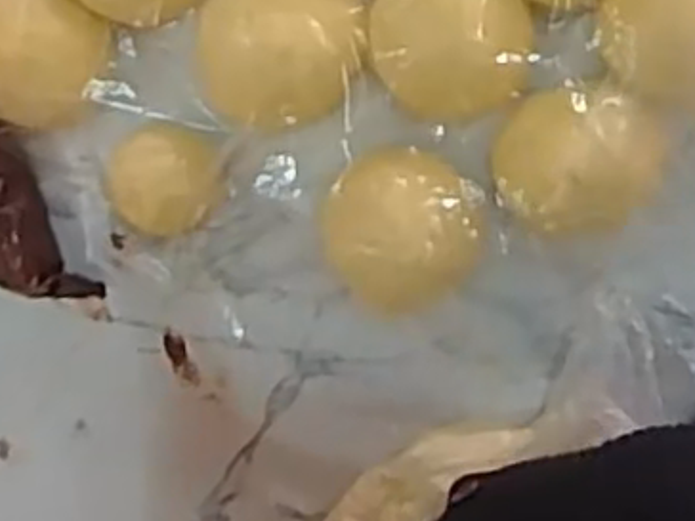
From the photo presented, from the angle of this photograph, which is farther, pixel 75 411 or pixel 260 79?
pixel 75 411

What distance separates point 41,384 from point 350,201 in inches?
7.46

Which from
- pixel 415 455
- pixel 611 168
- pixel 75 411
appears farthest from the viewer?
pixel 75 411

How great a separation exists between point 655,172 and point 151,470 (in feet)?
0.926

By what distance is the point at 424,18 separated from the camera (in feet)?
1.583

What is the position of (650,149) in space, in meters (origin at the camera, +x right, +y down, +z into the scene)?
(0.129, -0.047, 0.484)

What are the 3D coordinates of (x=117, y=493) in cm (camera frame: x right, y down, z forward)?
(-10.6, 11.0, 60.1)

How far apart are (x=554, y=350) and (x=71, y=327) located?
8.96 inches

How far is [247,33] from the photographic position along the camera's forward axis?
0.498m

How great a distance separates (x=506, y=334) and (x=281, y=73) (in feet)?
0.530

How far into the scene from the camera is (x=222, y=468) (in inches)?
23.06

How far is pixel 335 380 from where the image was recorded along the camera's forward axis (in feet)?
1.863

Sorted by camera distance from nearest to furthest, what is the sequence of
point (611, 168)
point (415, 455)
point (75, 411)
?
point (611, 168)
point (415, 455)
point (75, 411)

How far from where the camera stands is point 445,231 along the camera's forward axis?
502 mm

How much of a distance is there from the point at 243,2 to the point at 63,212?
14.3 centimetres

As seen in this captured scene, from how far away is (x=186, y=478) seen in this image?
59.2cm

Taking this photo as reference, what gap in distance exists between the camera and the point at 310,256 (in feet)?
1.829

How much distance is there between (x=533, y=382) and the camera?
1.791 feet

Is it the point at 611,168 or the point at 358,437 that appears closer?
the point at 611,168

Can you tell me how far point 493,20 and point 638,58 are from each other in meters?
0.064

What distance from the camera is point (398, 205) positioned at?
1.632 ft

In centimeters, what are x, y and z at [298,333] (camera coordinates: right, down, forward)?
(-2.1, 3.4, 56.8)

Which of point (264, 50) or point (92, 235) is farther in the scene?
point (92, 235)
